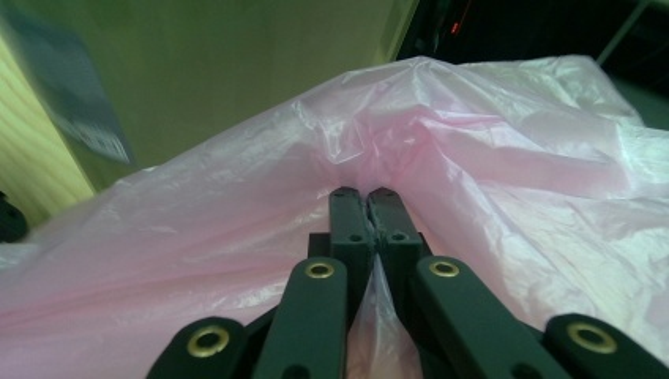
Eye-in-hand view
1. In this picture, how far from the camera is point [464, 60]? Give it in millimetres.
roughly 1823 mm
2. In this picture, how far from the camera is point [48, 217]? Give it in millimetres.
roughly 195 mm
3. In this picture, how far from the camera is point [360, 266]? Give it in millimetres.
roughly 79 mm
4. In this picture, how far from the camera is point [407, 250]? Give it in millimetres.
roughly 78 mm
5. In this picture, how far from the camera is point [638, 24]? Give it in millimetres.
roughly 1299 mm
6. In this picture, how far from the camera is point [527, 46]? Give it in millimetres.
roughly 1338 mm
